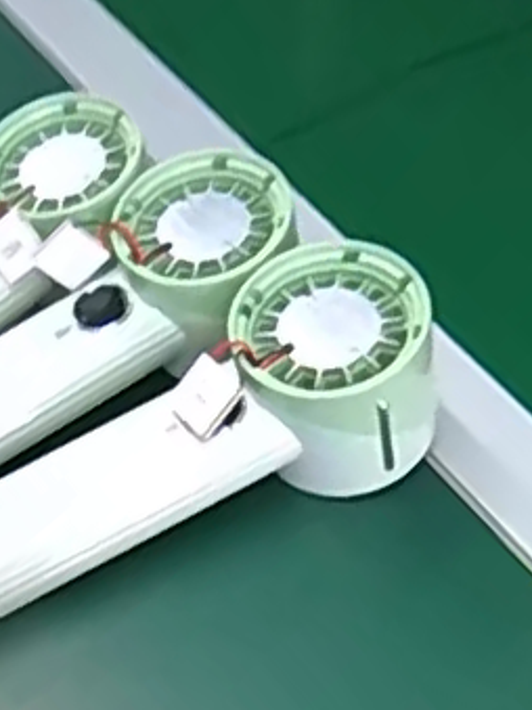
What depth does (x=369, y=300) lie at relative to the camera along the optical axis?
14.99 inches

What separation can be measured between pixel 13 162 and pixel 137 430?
0.122 meters

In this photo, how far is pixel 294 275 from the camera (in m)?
0.387

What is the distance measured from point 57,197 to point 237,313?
0.092 meters

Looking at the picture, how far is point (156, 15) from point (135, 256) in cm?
159.0

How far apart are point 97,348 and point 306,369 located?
0.257 ft

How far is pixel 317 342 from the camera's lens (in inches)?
14.65

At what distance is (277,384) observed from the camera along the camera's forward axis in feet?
1.184

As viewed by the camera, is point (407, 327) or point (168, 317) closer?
point (407, 327)

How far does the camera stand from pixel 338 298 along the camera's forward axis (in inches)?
15.02

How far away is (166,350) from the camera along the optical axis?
1.329 ft

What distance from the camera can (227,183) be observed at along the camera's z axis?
0.418 metres

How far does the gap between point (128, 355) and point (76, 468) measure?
47 mm

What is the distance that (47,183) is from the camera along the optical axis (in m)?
0.430

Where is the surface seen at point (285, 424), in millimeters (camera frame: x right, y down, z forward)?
(6, 22, 371)

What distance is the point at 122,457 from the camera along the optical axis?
1.224ft

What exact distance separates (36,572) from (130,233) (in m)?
0.122

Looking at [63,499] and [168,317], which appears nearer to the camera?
[63,499]

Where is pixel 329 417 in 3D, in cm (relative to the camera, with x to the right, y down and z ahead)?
(2.0, 2.0, 36.2)

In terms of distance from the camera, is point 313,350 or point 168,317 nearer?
point 313,350

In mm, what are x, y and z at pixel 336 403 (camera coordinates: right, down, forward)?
(21, 15, 357)
